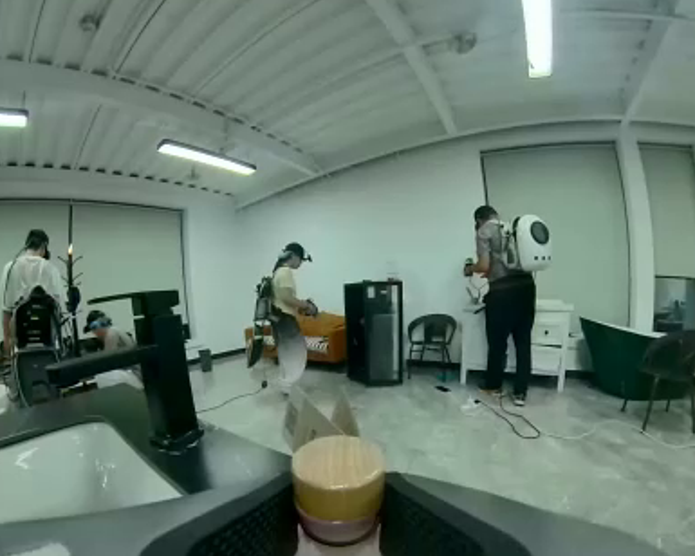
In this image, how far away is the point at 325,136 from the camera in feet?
10.662

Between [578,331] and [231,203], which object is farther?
[231,203]

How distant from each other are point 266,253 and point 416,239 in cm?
250.0

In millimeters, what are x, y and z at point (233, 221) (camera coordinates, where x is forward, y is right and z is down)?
(4808, -2017, -1069)

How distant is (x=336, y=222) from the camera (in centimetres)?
385.1

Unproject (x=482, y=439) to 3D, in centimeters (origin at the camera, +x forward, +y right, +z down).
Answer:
(135.7, 84.0, 94.6)

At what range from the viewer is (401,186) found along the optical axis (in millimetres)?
3396

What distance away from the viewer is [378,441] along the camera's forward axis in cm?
145.4

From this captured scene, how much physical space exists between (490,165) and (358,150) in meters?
1.599

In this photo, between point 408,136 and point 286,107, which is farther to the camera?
point 408,136

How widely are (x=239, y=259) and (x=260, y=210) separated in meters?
0.948

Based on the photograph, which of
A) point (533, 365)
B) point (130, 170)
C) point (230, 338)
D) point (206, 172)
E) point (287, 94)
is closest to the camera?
point (533, 365)

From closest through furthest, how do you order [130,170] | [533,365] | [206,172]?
[533,365]
[130,170]
[206,172]

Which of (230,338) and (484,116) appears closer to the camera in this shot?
(484,116)

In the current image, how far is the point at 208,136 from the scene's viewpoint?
2.865m

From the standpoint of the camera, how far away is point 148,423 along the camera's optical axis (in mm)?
316

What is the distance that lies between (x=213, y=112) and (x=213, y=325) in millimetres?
3190

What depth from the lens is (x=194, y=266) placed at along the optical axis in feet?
13.679

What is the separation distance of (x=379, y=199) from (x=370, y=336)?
6.066 ft

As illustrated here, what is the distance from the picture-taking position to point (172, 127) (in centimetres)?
251.8

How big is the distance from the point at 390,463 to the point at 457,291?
2213 mm

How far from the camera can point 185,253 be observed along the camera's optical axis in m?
4.132

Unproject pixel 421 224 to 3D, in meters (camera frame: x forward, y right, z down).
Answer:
(3.252, 0.869, -0.648)
